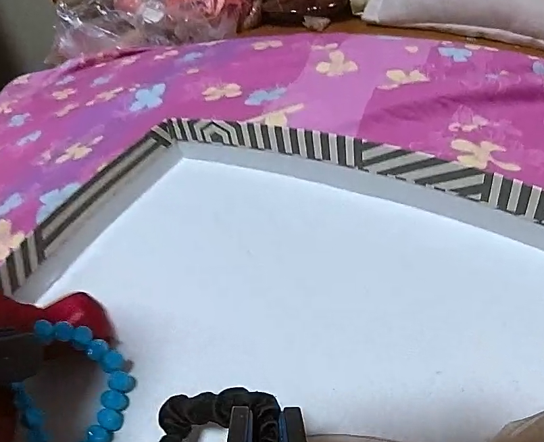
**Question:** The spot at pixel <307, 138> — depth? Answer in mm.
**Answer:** The camera is 239 mm from the spot at pixel <307, 138>.

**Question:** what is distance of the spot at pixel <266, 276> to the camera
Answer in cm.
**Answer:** The depth is 20.6 cm.

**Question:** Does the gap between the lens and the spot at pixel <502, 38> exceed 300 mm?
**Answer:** Yes

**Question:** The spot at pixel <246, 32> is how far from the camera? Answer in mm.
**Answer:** Roughly 730 mm from the viewpoint.

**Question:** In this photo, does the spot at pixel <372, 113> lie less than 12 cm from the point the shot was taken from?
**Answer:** No

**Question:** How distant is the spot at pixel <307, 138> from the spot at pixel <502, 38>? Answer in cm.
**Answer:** Straight line: 55.1 cm.

